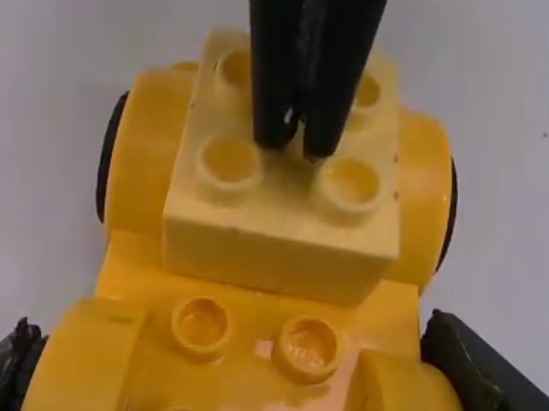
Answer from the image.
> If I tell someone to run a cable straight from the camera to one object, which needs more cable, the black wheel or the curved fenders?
the black wheel
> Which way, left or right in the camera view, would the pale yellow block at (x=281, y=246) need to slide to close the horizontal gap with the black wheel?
left
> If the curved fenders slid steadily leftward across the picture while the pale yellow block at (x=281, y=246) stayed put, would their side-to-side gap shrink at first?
no
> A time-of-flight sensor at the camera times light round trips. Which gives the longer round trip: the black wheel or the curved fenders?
the black wheel
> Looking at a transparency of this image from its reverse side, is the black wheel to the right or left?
right
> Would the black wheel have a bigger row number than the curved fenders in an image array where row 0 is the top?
no
